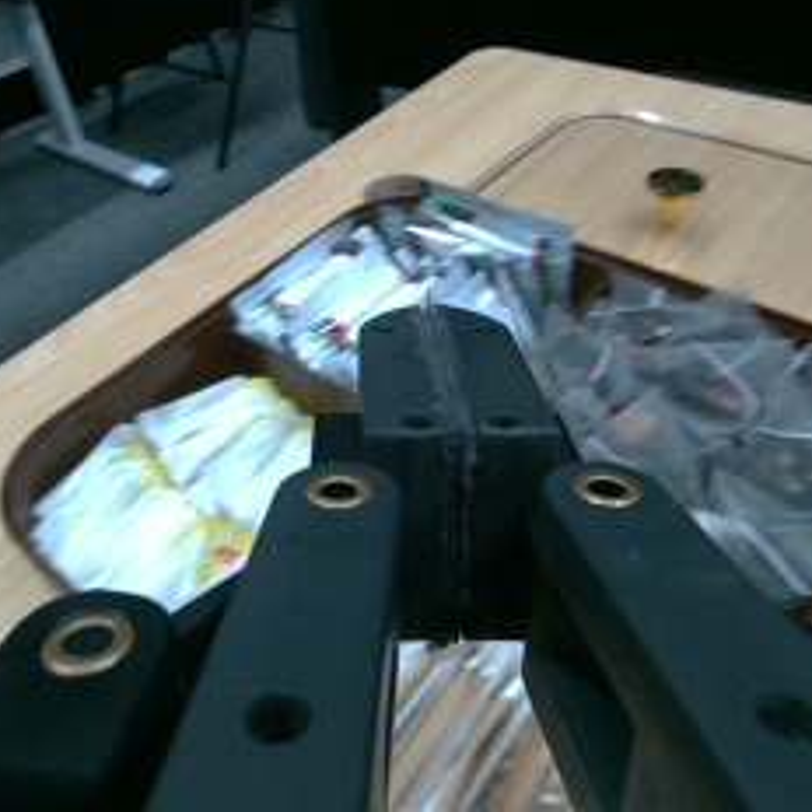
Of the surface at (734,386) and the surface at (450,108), the surface at (450,108) is lower.
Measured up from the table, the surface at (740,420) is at 6.3 cm.
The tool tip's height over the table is 18.0 cm.
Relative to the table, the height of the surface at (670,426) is 6.8 cm.
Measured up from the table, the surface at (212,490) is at 3.6 cm.
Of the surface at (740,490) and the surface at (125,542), the surface at (125,542) is lower.
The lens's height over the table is 26.6 cm.
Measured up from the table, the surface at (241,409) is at 3.3 cm.
